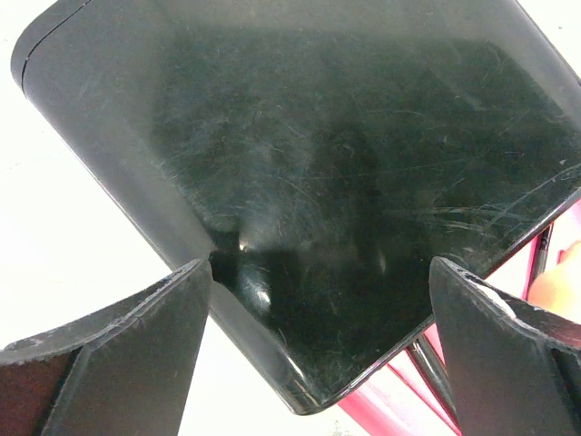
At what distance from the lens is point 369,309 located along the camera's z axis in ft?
0.493

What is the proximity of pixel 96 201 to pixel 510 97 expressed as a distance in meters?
0.324

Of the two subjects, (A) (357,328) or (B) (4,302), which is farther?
(B) (4,302)

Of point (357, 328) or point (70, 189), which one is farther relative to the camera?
point (70, 189)

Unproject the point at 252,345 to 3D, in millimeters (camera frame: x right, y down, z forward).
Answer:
(-15, 51, 158)

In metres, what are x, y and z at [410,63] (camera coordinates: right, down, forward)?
(0.046, -0.059, 0.145)

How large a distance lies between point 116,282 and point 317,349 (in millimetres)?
251

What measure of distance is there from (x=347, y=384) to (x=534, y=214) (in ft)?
0.329

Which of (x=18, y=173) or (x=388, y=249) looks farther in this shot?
(x=18, y=173)

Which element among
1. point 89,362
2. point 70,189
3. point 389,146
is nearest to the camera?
point 89,362

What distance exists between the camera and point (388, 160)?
147mm

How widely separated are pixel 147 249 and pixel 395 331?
0.255 meters

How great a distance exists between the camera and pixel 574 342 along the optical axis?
0.068m

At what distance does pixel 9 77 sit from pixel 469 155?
0.386 meters

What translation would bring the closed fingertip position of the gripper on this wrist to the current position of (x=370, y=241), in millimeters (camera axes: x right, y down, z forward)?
(20, -10, 0)

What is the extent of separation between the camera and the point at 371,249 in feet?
0.489

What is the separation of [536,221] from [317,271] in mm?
90

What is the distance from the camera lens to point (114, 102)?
14.9 centimetres

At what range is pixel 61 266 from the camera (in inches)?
13.79

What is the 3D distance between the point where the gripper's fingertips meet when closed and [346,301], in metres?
0.017

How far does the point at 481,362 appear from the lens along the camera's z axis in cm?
9.6

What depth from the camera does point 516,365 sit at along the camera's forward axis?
0.078 m

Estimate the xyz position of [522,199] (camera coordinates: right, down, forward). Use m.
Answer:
(0.092, -0.007, 0.148)

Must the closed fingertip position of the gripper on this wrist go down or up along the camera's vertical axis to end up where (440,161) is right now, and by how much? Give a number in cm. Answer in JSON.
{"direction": "up", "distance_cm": 4.1}

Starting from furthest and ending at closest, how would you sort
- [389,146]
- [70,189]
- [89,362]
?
1. [70,189]
2. [389,146]
3. [89,362]

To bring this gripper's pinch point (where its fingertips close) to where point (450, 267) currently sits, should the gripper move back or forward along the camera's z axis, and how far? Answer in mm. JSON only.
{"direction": "back", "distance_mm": 24}

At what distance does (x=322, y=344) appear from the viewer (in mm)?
152
